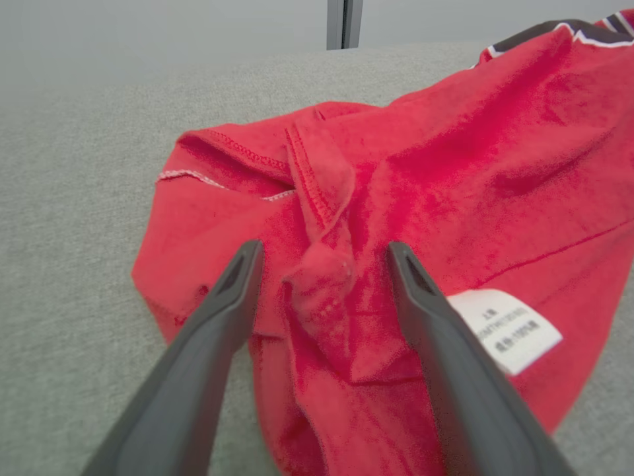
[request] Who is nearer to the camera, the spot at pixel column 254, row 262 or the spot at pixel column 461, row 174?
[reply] the spot at pixel column 254, row 262
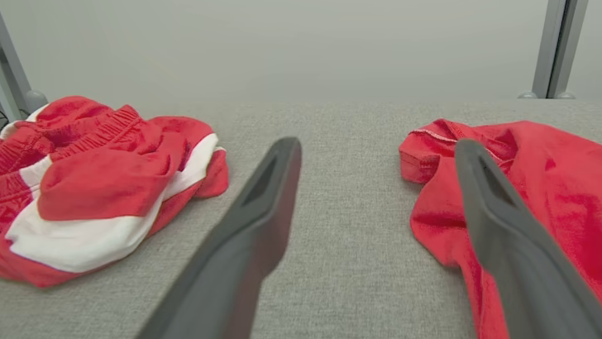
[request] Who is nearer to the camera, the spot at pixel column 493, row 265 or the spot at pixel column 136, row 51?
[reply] the spot at pixel column 493, row 265
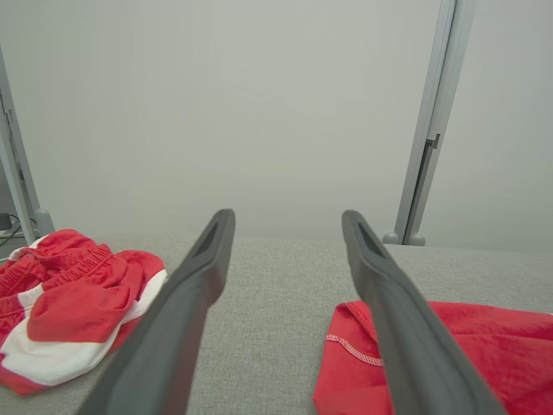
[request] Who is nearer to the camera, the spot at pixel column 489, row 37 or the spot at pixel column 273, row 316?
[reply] the spot at pixel column 273, row 316
